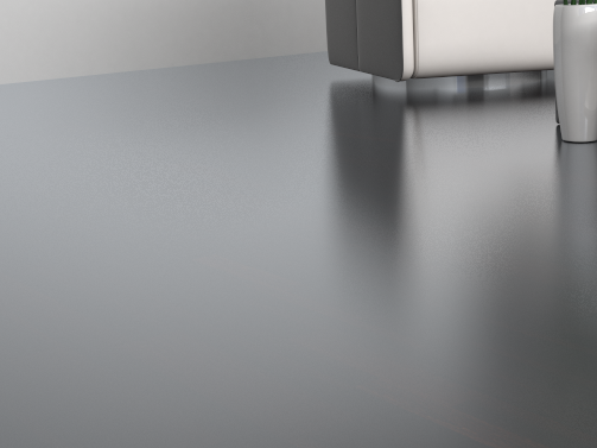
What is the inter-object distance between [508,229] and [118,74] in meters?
3.34

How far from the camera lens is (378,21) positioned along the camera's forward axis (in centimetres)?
354

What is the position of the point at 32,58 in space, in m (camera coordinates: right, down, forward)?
(-1.18, -0.73, 4.53)

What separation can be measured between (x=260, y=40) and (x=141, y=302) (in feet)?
13.4

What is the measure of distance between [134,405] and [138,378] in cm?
7

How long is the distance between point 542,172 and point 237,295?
0.94 meters

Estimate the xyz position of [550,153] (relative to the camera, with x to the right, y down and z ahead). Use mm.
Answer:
(539, -154, 2306)

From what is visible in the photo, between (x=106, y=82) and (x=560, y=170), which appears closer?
(x=560, y=170)

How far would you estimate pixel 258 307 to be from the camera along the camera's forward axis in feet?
4.33

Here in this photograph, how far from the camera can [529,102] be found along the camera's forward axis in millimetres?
3156

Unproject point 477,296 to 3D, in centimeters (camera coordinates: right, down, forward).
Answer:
(22, 9, 134)

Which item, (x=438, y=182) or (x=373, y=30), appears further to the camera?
(x=373, y=30)

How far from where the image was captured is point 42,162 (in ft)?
7.96

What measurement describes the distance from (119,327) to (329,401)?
33 centimetres

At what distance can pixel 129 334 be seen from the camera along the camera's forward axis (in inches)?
48.5

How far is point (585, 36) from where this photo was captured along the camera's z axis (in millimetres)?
2355

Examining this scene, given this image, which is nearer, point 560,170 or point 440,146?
point 560,170

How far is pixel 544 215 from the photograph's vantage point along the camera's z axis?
175cm

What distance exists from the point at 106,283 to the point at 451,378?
549 mm

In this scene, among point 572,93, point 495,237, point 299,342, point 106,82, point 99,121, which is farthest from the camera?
point 106,82

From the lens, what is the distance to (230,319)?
1278 mm

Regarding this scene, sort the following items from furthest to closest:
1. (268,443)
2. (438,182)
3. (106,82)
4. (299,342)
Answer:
(106,82)
(438,182)
(299,342)
(268,443)

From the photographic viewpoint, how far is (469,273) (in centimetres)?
144
